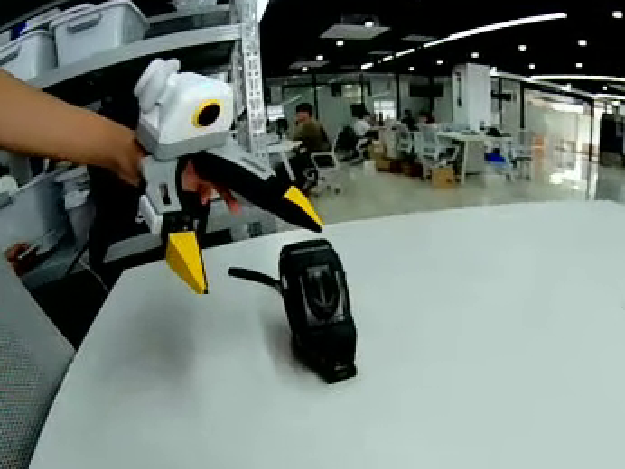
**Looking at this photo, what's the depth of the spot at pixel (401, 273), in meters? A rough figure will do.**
About 0.43 meters.

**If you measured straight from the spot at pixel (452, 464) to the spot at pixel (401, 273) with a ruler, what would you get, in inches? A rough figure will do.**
About 11 inches.

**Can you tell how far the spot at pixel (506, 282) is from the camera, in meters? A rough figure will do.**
About 0.38 meters.

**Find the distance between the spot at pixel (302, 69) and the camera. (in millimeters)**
About 5719 millimeters.

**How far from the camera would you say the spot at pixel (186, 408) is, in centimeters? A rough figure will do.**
About 25 centimeters.

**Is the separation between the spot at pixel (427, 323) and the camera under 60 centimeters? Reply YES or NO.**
YES.

